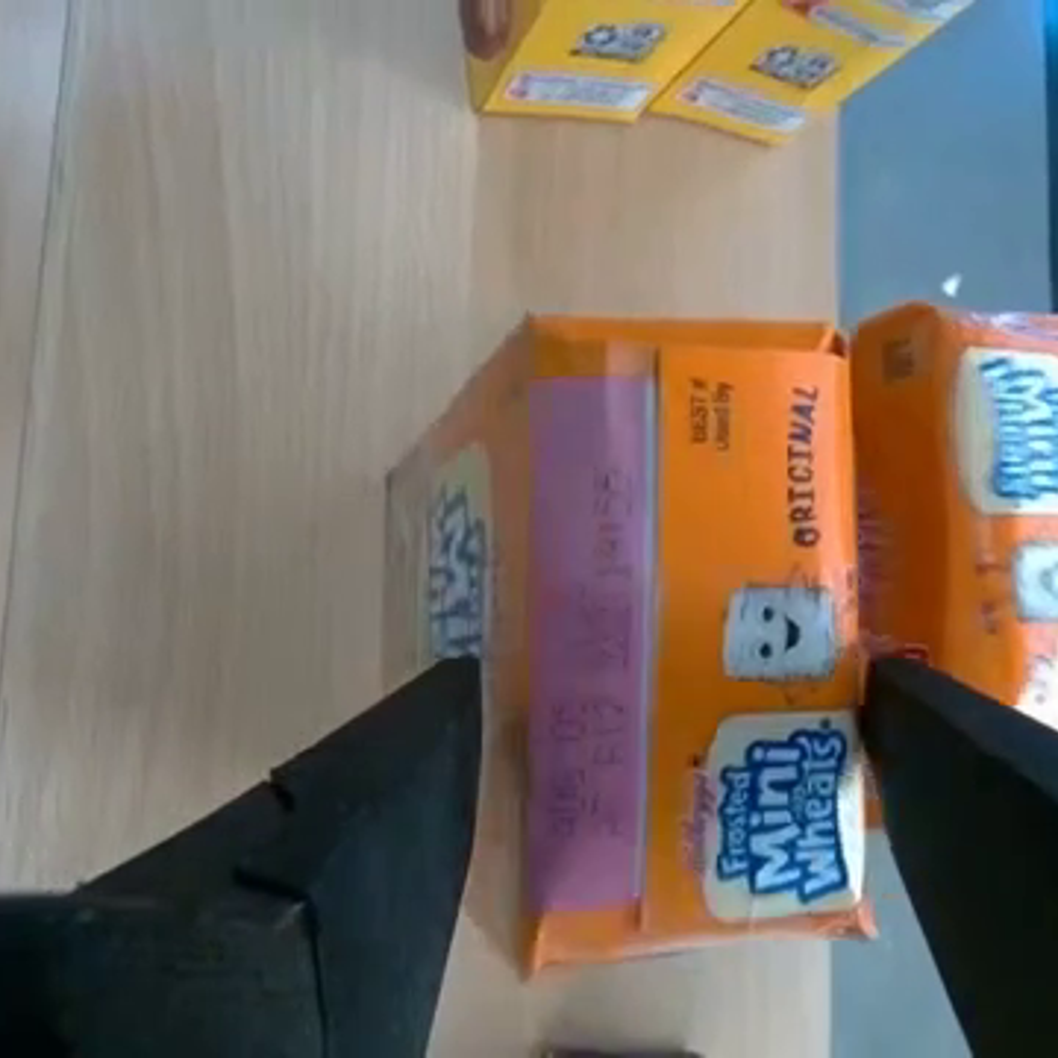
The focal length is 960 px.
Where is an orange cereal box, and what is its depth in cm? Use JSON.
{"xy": [624, 486], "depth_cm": 10.0}
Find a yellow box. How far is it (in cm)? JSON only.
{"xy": [565, 57], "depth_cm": 21.1}
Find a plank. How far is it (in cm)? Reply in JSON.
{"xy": [312, 236], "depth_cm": 21.0}
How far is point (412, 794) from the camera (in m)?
0.08
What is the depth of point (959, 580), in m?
0.12
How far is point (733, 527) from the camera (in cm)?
10.3
